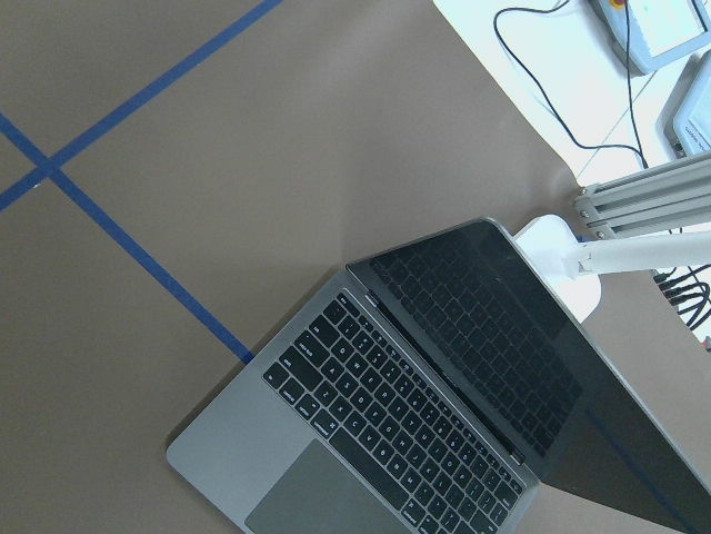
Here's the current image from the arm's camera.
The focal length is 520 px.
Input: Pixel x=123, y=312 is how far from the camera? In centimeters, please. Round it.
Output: It's about 40 centimetres away.
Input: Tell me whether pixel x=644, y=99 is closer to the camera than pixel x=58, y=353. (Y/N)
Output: N
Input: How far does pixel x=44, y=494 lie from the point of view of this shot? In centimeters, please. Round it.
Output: Depth: 37 centimetres.
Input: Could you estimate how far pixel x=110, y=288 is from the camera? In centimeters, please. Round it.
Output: Pixel x=110, y=288 sits about 40 centimetres away.
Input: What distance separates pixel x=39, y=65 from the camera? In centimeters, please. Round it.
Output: Roughly 40 centimetres.
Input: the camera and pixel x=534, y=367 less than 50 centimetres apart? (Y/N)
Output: Y
